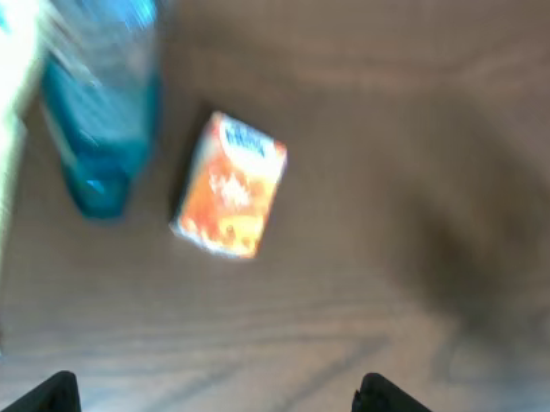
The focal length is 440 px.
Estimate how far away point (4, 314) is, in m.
0.251
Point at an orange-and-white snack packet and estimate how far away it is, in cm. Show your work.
Pixel: (240, 156)
Opposite edges: (210, 249), (250, 126)
Apparent size = sqrt((250 - 210)^2 + (249 - 126)^2) = 129 px
Real size ≈ 8.1 cm
Distance = focal length * real size / apparent size = 440 * 8.1 / 129 = 27.6 cm
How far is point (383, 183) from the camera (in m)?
0.326
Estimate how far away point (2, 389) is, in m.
0.247
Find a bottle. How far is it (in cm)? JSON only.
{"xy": [101, 80], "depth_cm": 14.2}
